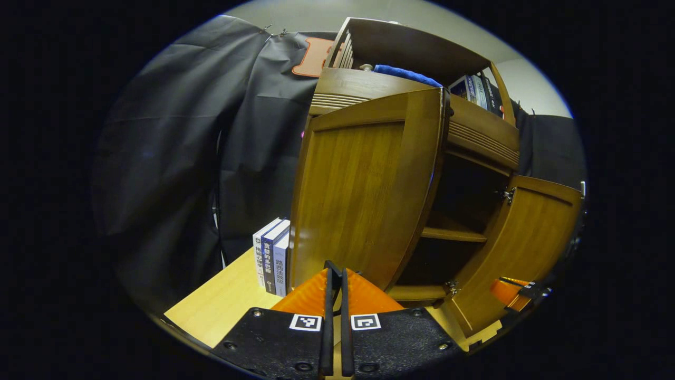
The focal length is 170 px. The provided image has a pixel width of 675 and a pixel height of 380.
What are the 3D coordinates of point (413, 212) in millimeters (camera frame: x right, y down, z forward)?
(55, 17, 112)

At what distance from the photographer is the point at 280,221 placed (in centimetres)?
50.0

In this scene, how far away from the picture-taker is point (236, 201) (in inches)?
23.68

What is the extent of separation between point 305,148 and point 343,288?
286mm

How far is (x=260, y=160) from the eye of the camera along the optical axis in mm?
620

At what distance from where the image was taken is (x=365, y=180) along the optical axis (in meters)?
0.166

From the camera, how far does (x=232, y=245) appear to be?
0.626 m

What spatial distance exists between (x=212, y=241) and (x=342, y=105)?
750mm

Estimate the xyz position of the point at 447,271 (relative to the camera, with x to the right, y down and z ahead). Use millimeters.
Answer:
(399, 329, 450)

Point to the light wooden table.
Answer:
(221, 309)

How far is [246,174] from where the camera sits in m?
0.601

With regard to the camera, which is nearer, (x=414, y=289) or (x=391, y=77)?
(x=391, y=77)

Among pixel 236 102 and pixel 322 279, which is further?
pixel 236 102

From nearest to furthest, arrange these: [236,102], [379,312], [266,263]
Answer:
[379,312], [266,263], [236,102]

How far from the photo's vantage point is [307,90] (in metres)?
0.611

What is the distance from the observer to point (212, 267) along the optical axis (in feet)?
1.852

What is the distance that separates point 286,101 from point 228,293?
836mm

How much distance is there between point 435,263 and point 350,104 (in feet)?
2.264
